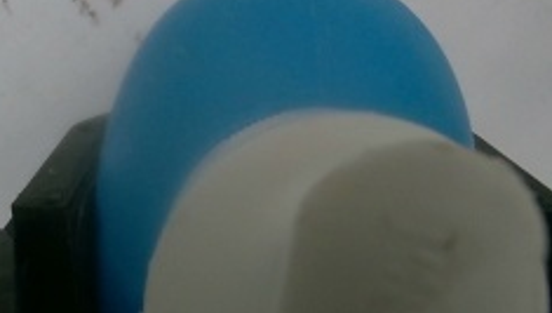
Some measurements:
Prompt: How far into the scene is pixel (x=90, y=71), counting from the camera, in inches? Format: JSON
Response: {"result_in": 8.4}

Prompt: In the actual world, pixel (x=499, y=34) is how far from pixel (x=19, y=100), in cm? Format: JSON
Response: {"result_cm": 21.6}

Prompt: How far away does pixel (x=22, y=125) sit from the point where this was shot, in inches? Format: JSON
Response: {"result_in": 8.4}

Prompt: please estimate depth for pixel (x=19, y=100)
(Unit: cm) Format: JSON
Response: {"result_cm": 21.0}

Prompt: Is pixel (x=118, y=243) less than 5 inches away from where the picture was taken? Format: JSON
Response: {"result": true}

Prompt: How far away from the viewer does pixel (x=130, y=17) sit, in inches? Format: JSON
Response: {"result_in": 8.4}

